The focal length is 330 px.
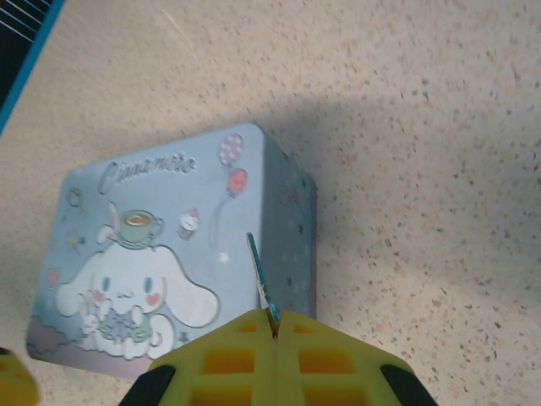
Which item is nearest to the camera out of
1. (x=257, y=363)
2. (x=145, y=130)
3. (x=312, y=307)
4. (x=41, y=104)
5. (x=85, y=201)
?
(x=257, y=363)

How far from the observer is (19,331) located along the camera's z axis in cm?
34.9

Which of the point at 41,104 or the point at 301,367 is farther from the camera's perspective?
the point at 41,104

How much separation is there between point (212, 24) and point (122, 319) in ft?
0.951

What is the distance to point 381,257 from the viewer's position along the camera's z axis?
19.2 centimetres

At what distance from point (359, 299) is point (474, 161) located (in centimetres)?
10.1

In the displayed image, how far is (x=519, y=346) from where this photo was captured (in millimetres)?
152

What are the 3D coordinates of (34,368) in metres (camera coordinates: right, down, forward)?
(-0.232, 0.158, 0.320)

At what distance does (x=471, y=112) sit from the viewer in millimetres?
190

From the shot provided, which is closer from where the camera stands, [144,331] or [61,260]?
[144,331]

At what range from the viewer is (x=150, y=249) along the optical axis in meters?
0.179

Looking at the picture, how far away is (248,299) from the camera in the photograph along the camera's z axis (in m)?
0.142

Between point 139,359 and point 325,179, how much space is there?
15.1 cm

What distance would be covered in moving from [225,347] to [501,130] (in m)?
0.188

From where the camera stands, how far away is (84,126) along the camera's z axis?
0.402 m

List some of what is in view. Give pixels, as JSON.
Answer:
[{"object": "key", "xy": [259, 273]}]

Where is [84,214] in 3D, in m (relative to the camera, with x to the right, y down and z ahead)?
(-0.124, 0.005, 0.218)

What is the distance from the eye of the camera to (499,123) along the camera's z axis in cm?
18.2
